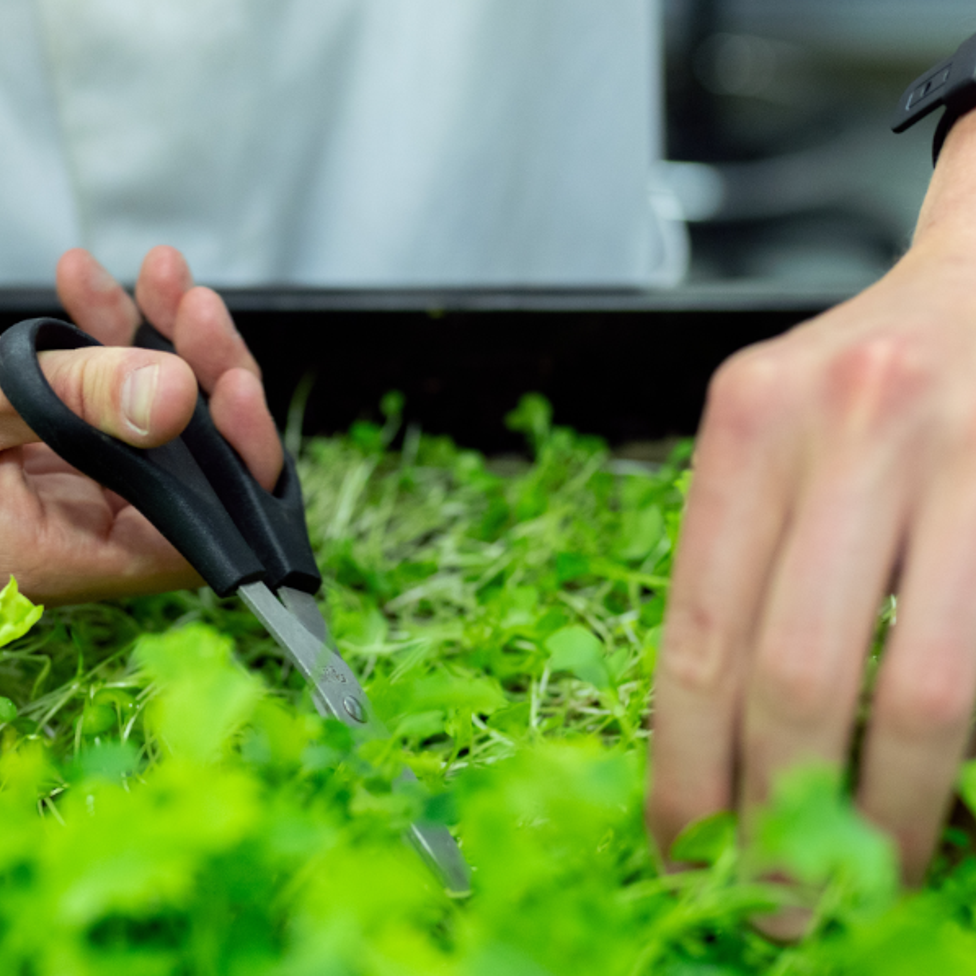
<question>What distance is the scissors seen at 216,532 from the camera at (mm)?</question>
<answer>318 mm</answer>
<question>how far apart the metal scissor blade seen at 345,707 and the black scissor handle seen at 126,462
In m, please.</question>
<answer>0.071 m</answer>
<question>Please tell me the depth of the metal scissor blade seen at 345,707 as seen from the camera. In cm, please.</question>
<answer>31.1 cm</answer>
